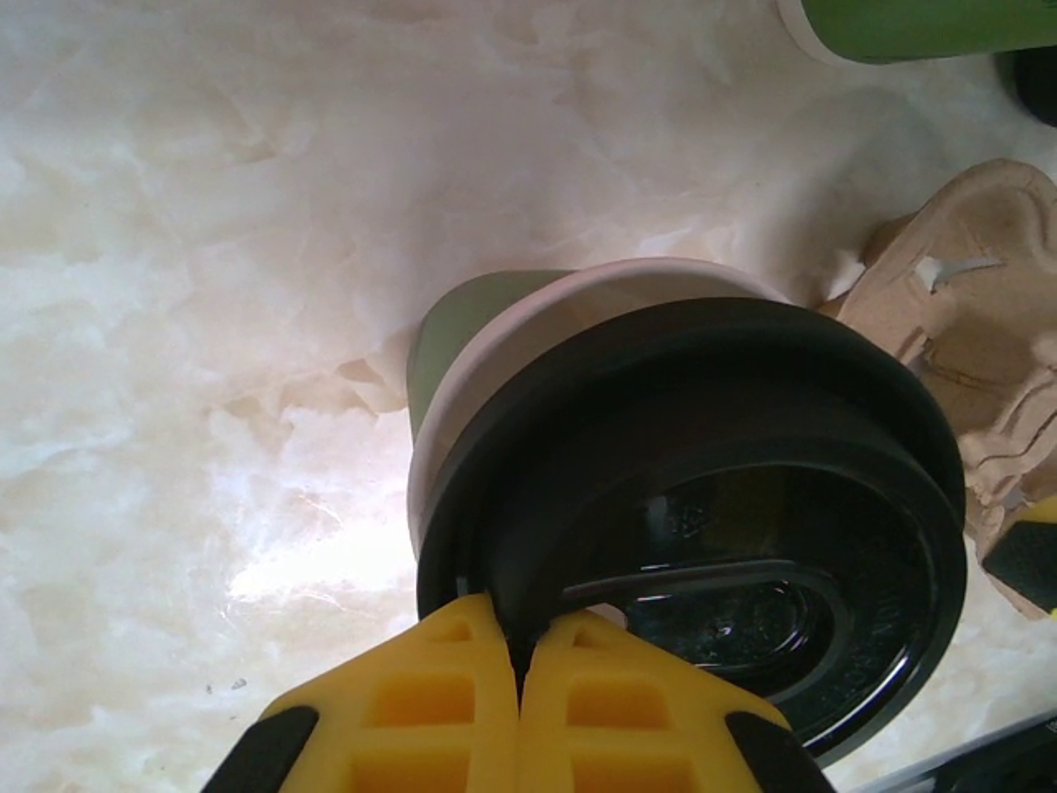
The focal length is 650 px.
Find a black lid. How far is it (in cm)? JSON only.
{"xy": [720, 470], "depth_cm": 7.7}
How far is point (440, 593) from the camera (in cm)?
9.7
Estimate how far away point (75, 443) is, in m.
0.19
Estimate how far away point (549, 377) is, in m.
0.08
